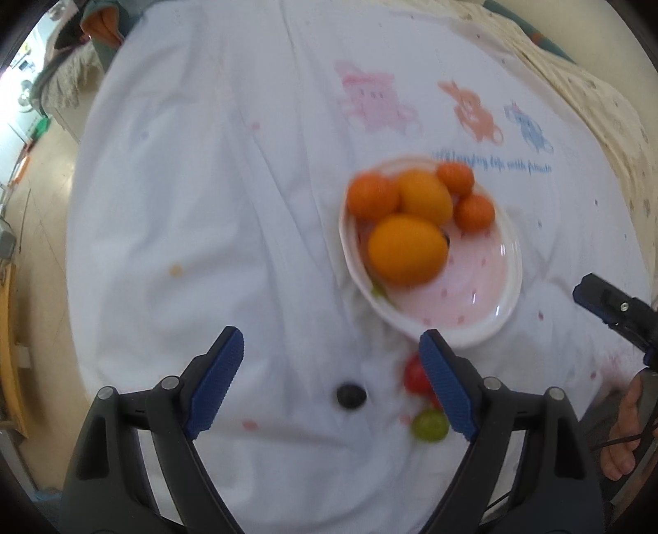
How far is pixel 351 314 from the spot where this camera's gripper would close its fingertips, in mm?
68

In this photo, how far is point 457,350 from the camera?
0.658 feet

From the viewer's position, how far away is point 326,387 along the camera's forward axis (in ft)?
0.57

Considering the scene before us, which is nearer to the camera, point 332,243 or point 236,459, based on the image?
point 236,459

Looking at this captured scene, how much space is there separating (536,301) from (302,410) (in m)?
0.28

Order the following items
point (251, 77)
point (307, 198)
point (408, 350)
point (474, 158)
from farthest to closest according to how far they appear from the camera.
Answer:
point (474, 158) > point (251, 77) > point (307, 198) > point (408, 350)

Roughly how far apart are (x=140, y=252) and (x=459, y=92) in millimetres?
492

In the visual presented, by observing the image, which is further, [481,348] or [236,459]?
[481,348]

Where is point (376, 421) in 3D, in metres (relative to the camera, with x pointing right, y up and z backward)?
(0.038, -0.128, -0.174)

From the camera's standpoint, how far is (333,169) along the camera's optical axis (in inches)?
9.36

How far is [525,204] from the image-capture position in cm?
26.7

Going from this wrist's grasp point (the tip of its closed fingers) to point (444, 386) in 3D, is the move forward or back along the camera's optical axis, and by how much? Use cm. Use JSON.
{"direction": "back", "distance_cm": 5.3}

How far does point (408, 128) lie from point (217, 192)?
9.32 inches

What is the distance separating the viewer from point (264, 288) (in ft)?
0.60

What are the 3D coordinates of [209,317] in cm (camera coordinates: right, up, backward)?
(-8.5, -3.8, -16.3)

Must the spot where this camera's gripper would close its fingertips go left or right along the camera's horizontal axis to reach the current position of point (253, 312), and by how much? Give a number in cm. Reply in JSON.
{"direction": "left", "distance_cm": 5.5}

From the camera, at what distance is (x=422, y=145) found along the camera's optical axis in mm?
271

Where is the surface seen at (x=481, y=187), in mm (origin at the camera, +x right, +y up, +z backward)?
(174, 88, -245)

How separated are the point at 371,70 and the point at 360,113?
115mm

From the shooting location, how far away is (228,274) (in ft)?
0.58

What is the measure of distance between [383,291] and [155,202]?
0.21 metres

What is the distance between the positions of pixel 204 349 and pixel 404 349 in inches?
6.20

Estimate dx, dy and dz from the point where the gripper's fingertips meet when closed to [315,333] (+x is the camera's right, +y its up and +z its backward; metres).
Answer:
(-0.011, -0.017, -0.054)

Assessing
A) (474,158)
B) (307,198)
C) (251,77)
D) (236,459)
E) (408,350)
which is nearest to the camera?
(236,459)

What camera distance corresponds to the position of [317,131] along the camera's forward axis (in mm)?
247

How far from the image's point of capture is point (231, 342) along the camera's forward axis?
0.10 meters

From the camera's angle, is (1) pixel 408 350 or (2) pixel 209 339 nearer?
(2) pixel 209 339
